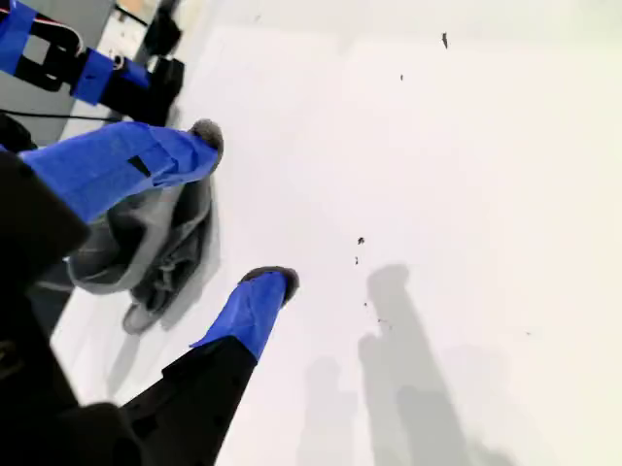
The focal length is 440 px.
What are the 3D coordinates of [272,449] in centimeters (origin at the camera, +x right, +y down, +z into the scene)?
(-1.7, 9.0, 18.2)

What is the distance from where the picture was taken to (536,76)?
143 mm

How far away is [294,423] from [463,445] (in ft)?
0.249

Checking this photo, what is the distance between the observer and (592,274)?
0.113 meters

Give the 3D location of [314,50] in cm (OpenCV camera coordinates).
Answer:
(0.0, -10.8, 26.2)

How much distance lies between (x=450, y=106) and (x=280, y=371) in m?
0.132

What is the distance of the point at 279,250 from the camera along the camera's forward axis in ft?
0.758

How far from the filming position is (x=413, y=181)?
0.569ft

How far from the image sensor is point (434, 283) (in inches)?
5.87

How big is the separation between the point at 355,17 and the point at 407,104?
8.1cm

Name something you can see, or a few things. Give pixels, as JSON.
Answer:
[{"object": "towel", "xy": [156, 248]}]

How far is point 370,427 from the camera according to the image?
14.9 cm

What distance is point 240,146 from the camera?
1.004 feet

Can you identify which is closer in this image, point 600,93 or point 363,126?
point 600,93

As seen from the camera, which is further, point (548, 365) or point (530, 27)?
point (530, 27)

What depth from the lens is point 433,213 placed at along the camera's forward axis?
16.0 cm

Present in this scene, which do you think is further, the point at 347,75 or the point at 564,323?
the point at 347,75

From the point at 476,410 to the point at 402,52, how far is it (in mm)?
153
